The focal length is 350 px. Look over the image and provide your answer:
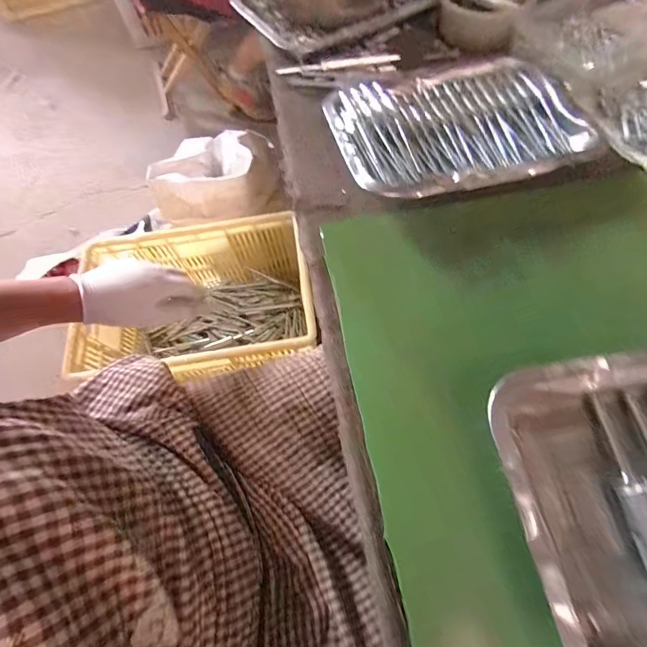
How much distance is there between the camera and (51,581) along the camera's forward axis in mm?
160

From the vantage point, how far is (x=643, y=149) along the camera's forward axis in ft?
1.202

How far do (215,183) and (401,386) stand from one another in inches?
24.74

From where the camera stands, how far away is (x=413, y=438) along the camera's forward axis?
0.383m

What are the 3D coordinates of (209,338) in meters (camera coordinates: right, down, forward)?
(-0.289, 0.038, 0.891)

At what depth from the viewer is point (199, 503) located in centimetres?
31.4

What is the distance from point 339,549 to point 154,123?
148.9cm

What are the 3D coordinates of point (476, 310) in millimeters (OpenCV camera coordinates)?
(165, -14, 378)

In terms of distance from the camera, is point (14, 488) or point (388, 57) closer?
point (14, 488)

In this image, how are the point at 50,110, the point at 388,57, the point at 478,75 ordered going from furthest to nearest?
the point at 50,110 > the point at 388,57 > the point at 478,75

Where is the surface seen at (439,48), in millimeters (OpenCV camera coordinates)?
(155, -367, 470)

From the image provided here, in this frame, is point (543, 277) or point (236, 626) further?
point (543, 277)

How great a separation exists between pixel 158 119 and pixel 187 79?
174mm

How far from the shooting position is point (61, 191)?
1235 mm

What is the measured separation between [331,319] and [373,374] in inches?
4.97

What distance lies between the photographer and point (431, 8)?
459mm

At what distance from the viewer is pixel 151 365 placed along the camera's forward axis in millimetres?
429

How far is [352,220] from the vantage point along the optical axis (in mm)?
363

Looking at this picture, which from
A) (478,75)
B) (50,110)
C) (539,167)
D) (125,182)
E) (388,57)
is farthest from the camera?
(50,110)

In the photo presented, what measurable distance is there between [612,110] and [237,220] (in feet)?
2.061

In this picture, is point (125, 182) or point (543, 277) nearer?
point (543, 277)

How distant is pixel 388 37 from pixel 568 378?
0.492m

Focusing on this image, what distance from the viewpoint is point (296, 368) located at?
1.397ft
